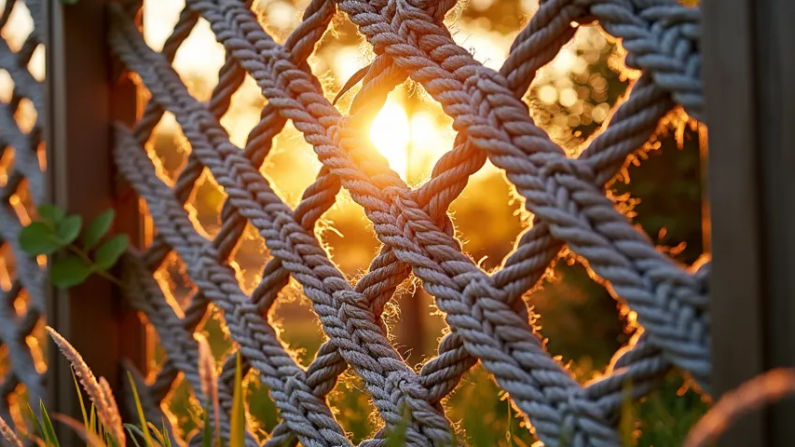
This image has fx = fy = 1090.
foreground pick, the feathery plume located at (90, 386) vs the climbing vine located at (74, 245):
the feathery plume
